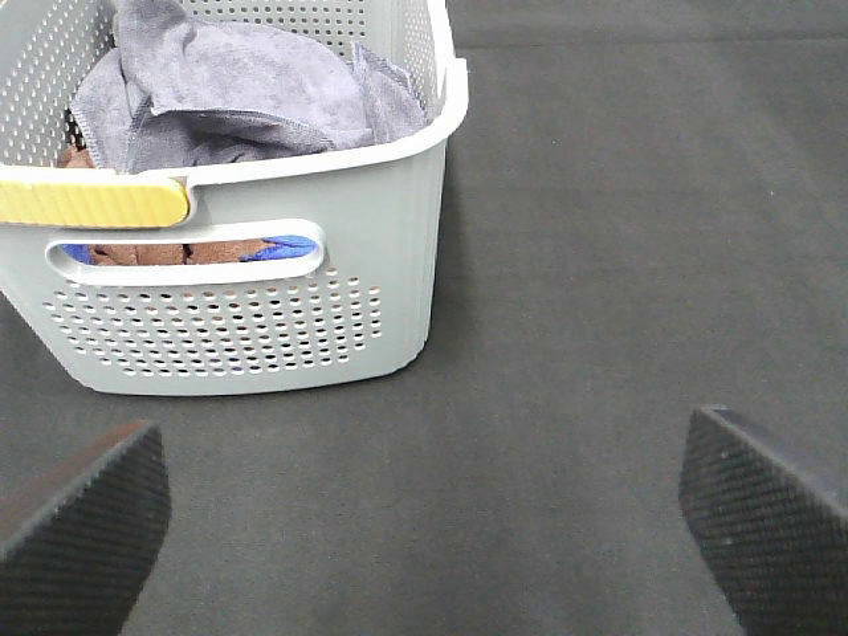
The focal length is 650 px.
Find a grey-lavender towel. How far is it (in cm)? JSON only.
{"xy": [225, 86], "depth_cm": 51.1}
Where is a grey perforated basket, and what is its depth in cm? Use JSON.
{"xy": [265, 318], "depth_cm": 34.4}
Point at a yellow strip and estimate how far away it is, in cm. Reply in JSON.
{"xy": [93, 200], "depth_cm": 25.9}
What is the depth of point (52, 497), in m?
0.09
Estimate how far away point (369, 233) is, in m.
0.31
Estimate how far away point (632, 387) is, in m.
0.42
